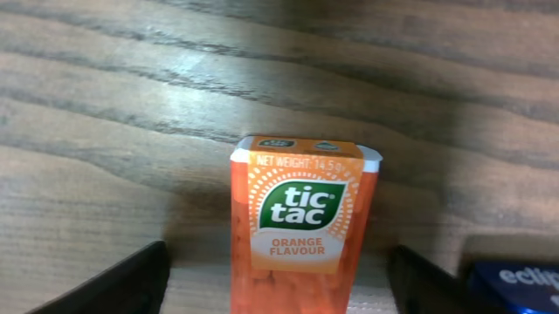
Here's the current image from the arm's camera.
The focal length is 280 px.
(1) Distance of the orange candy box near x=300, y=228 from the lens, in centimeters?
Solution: 7.2cm
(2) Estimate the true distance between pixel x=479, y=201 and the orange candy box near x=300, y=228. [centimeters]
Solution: 6.0cm
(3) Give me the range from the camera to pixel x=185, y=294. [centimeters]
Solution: 10.0cm
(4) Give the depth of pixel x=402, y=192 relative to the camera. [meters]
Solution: 0.087m
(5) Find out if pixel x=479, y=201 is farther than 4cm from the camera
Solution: yep
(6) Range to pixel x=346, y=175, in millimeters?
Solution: 69mm
